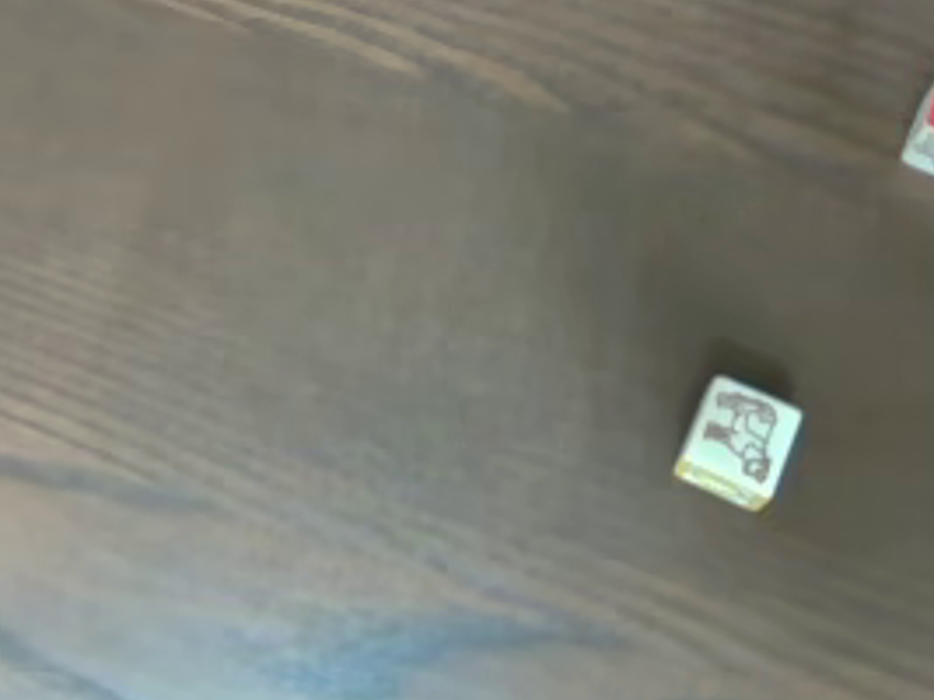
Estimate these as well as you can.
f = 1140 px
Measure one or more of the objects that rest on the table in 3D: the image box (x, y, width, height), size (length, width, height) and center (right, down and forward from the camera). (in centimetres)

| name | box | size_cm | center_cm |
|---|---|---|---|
| white letter block | [675, 378, 126, 133] | [3.4, 3.0, 3.1] | [8.8, 3.2, 38.4] |

